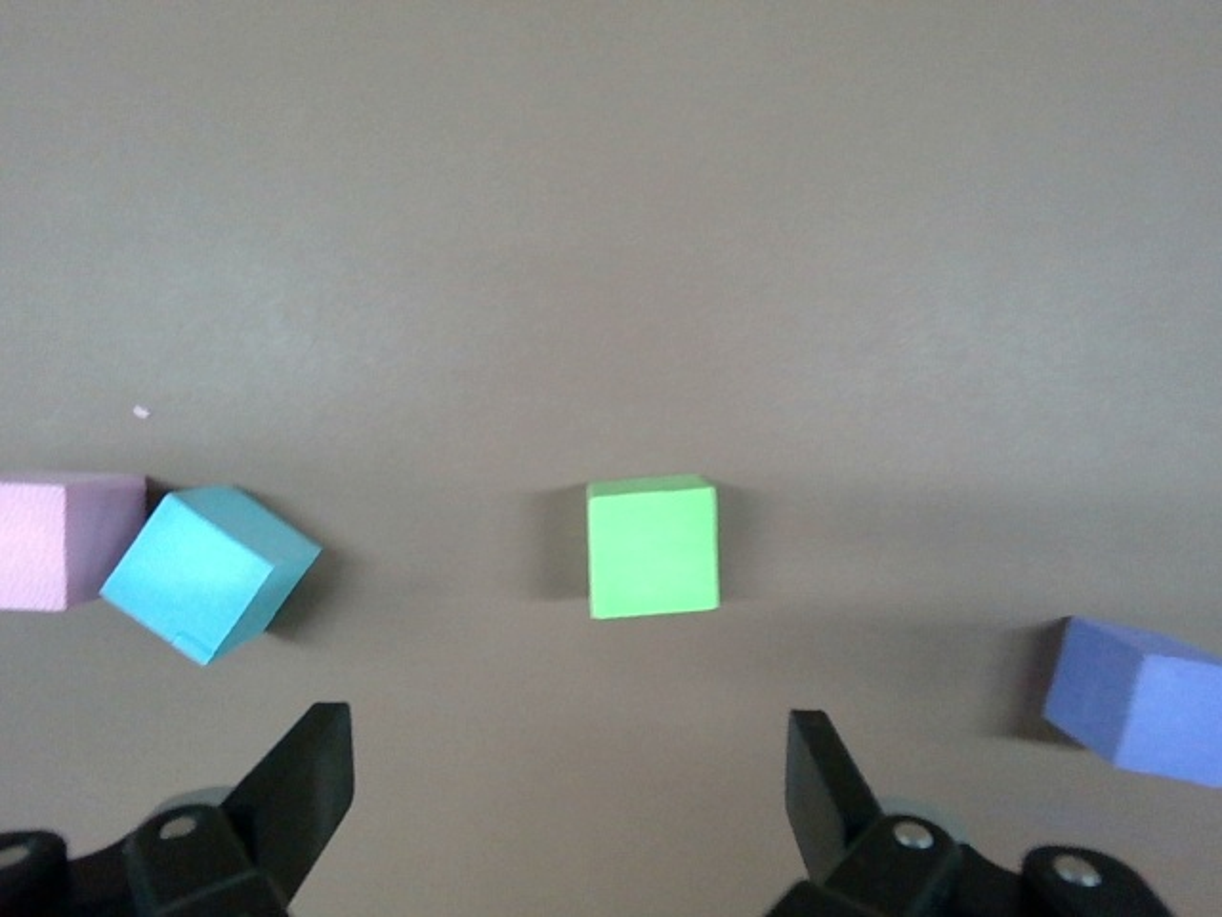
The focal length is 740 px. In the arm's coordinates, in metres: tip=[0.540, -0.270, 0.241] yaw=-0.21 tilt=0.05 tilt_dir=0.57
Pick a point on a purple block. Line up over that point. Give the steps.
Purple block: at (69, 526)
Where the gripper would land: (582, 557)
Gap right in the image: about -0.240 m
Gap up in the image: about 0.031 m
Image right, in the arm's axes = (cos(yaw), sin(yaw)) = (cos(-0.21), sin(-0.21)) = (0.978, -0.208)
Image up, in the arm's axes = (-sin(yaw), cos(yaw)) = (0.208, 0.978)
Move = gap right * image right + gap up * image up = -0.240 * (0.978, -0.208) + 0.031 * (0.208, 0.978) = (-0.228, 0.080) m
Target = tip + move = (0.540, -0.270) + (-0.228, 0.080) = (0.312, -0.190) m
Distance to move = sqrt((-0.228)^2 + 0.080^2) = 0.242 m
Already lined up (within 0.02 m)? 0.242 >= 0.02, so no
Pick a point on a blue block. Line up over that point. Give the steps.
Blue block: at (214, 562)
Where the gripper would land: (582, 557)
Gap right in the image: about -0.172 m
Gap up in the image: about 0.012 m
Image right, in the arm's axes = (cos(yaw), sin(yaw)) = (cos(-0.21), sin(-0.21)) = (0.978, -0.208)
Image up, in the arm's axes = (-sin(yaw), cos(yaw)) = (0.208, 0.978)
Move = gap right * image right + gap up * image up = -0.172 * (0.978, -0.208) + 0.012 * (0.208, 0.978) = (-0.166, 0.048) m
Target = tip + move = (0.540, -0.270) + (-0.166, 0.048) = (0.374, -0.222) m
Distance to move = sqrt((-0.166)^2 + 0.048^2) = 0.173 m
Already lined up (within 0.02 m)? 0.173 >= 0.02, so no
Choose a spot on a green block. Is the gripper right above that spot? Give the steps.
Green block: at (652, 524)
Where the gripper would land: (582, 557)
Gap right in the image: about 0.033 m
Gap up in the image: about 0.026 m
Image right, in the arm's axes = (cos(yaw), sin(yaw)) = (cos(-0.21), sin(-0.21)) = (0.978, -0.208)
Image up, in the arm's axes = (-sin(yaw), cos(yaw)) = (0.208, 0.978)
Move = gap right * image right + gap up * image up = 0.033 * (0.978, -0.208) + 0.026 * (0.208, 0.978) = (0.038, 0.019) m
Target = tip + move = (0.540, -0.270) + (0.038, 0.019) = (0.578, -0.251) m
Distance to move = sqrt(0.038^2 + 0.019^2) = 0.042 m
Lined up (within 0.02 m)? 0.042 >= 0.02, so no
